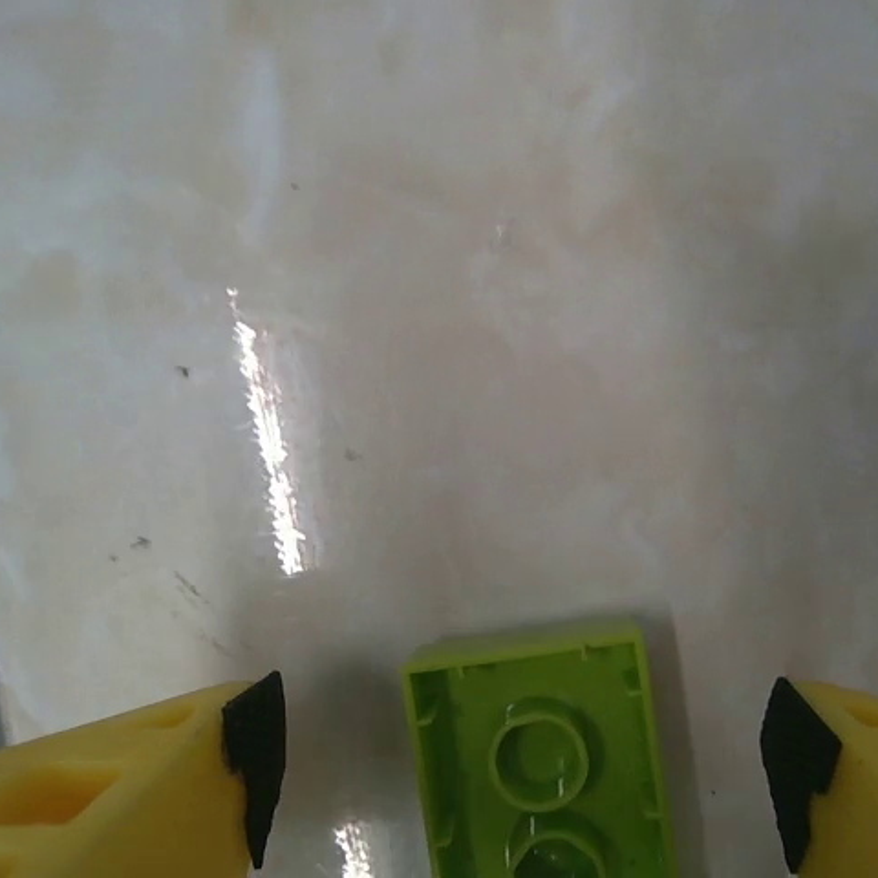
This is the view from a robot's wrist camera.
how much distance between gripper fingers and the upturned lime brick @ [540, 750]
Roughly is fine. Say it as you would aloud.
fourteen millimetres
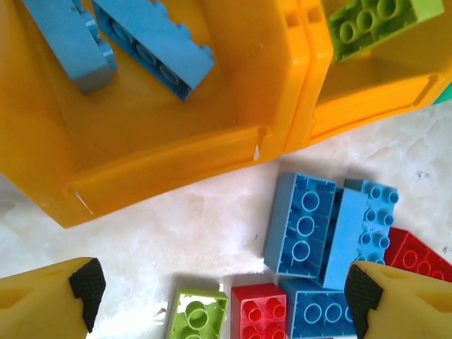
how much distance between gripper fingers and the lime brick @ [374, 22]
Roughly is fine. Say it as you would aloud.
one hundred sixty-eight millimetres
